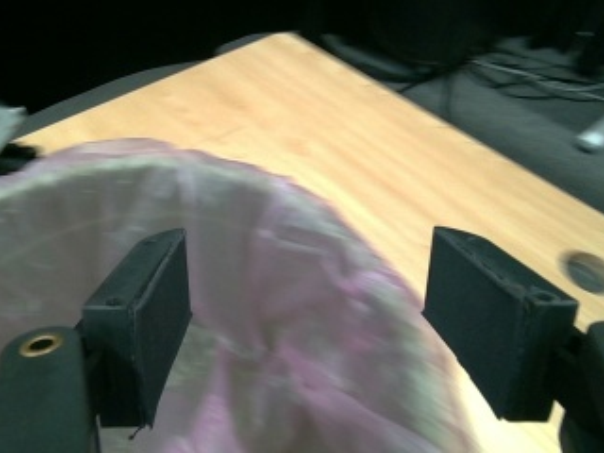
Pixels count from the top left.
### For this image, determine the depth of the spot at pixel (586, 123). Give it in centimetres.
164.8 centimetres

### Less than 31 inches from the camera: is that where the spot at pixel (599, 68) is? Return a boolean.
false

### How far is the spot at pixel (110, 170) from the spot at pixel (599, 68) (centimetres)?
224.4 centimetres

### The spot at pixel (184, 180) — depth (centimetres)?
18.9 centimetres

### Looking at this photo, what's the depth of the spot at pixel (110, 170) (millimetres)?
185 millimetres

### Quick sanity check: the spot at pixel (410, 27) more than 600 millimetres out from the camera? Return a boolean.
true

